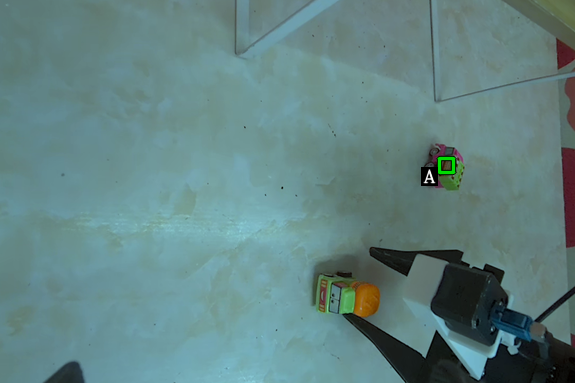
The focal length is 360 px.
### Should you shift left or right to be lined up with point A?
I'm going with right.

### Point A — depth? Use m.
0.400 meters.

